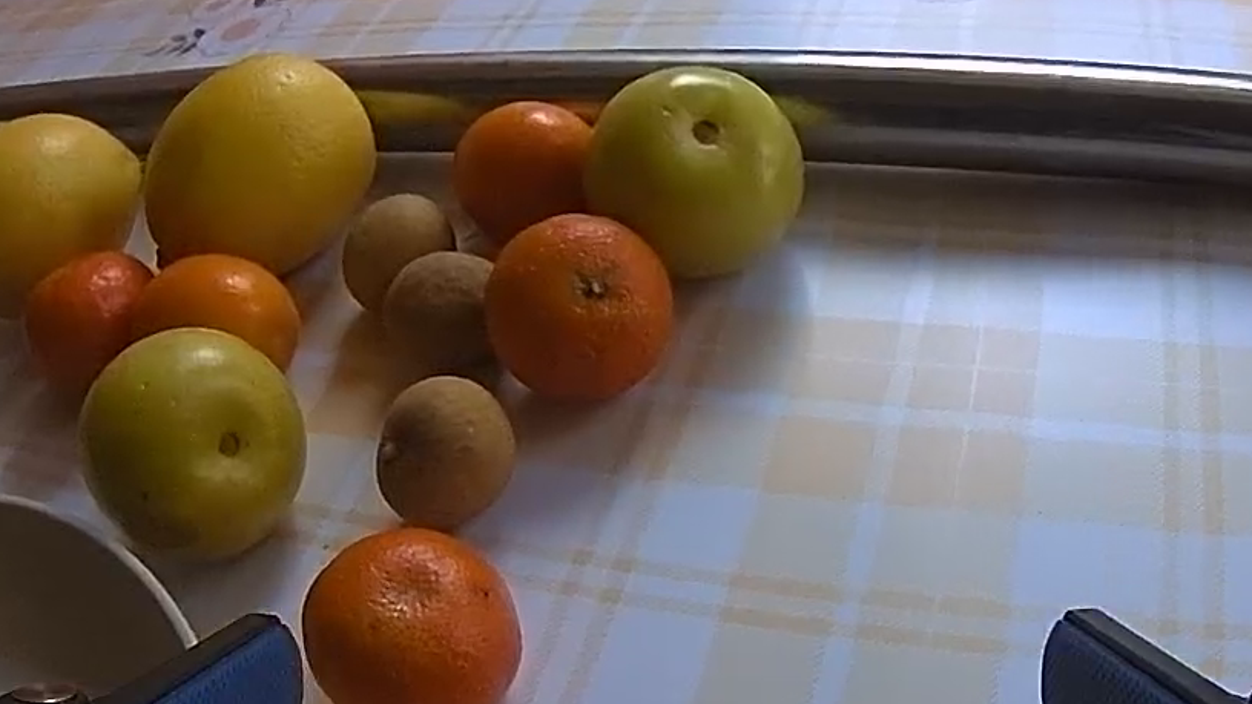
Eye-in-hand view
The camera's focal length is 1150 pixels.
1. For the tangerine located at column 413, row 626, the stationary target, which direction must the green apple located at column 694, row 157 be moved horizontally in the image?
Left.
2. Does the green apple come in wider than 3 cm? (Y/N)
Y.
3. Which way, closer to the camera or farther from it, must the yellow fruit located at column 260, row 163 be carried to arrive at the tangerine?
Closer.
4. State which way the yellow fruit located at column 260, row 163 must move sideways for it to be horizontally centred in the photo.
Right.
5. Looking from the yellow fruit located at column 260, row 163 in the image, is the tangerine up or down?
Down.
